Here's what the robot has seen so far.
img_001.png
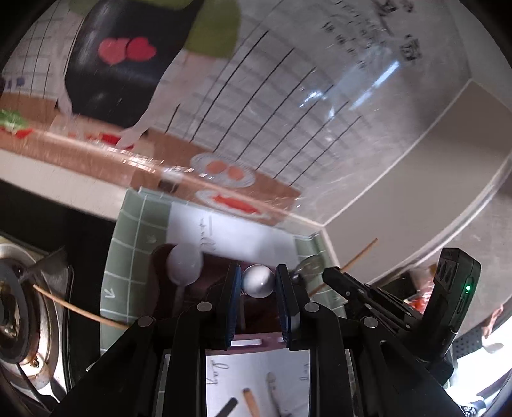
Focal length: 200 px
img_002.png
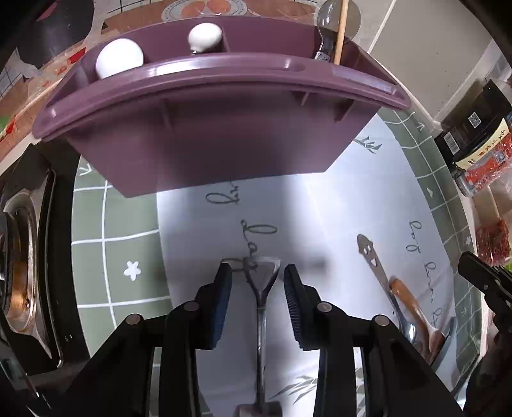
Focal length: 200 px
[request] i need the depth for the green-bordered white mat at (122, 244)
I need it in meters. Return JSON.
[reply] {"value_m": 0.121}
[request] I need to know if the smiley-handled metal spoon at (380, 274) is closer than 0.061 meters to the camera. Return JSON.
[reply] {"value": false}
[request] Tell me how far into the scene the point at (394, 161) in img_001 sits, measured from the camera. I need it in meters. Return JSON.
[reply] {"value_m": 0.367}
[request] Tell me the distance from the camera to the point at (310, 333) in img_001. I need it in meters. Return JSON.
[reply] {"value_m": 0.067}
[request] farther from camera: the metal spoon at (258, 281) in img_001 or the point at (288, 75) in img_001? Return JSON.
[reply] {"value": "point at (288, 75) in img_001"}
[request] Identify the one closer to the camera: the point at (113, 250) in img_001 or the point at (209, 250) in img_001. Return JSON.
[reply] {"value": "point at (113, 250) in img_001"}
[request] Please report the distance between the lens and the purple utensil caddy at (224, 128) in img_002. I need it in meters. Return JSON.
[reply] {"value_m": 0.092}
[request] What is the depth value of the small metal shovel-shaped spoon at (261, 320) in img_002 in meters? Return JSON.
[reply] {"value_m": 0.120}
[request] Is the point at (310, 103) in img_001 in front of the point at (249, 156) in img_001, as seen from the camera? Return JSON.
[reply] {"value": true}
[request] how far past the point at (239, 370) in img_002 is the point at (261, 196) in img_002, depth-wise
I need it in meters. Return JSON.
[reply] {"value_m": 0.050}
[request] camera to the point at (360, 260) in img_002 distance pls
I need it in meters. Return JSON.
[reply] {"value_m": 0.145}
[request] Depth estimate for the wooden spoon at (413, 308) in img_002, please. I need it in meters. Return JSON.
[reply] {"value_m": 0.128}
